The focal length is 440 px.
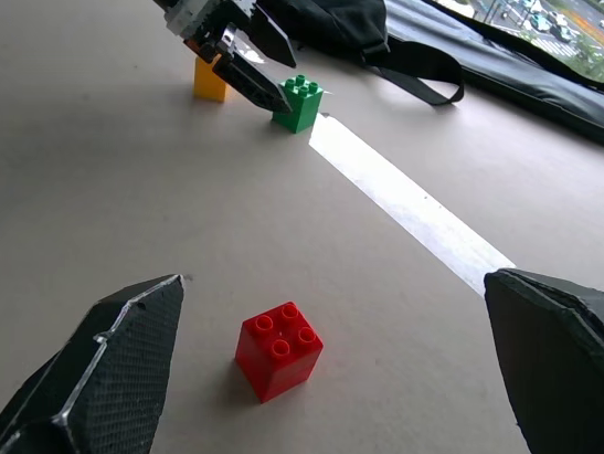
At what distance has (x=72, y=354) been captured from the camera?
2.53 inches

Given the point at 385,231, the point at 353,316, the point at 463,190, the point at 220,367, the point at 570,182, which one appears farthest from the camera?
the point at 570,182

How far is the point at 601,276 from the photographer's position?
34.1cm

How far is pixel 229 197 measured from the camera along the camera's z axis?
315 millimetres

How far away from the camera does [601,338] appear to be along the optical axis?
0.07 meters

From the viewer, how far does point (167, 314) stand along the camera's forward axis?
9.2 cm

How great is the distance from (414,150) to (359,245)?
0.528 ft

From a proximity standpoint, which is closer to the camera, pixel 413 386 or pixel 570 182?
pixel 413 386

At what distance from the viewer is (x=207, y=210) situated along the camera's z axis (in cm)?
29.8

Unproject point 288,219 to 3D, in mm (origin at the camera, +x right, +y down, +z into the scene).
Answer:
(-9, -5, 311)

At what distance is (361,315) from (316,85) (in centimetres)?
21.8

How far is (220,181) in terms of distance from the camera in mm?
325

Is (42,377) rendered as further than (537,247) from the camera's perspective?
No

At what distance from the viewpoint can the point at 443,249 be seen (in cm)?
32.6

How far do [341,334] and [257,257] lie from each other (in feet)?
0.24

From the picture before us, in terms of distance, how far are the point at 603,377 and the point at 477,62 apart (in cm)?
70.0

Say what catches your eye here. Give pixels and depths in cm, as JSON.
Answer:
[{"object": "green cube", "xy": [299, 103], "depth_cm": 37.9}, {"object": "red cube", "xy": [279, 352], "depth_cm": 19.5}, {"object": "yellow cube", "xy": [211, 81], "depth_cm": 39.7}]

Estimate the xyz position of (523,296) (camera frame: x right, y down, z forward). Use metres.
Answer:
(0.042, 0.013, 0.083)
